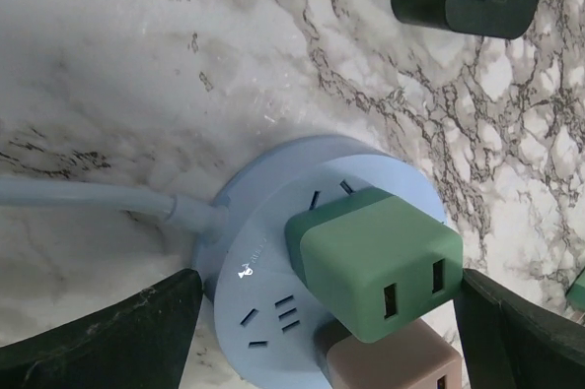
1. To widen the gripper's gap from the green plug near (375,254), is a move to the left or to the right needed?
Left.
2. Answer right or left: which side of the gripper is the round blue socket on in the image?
Left.
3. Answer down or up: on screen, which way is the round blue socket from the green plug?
Down.
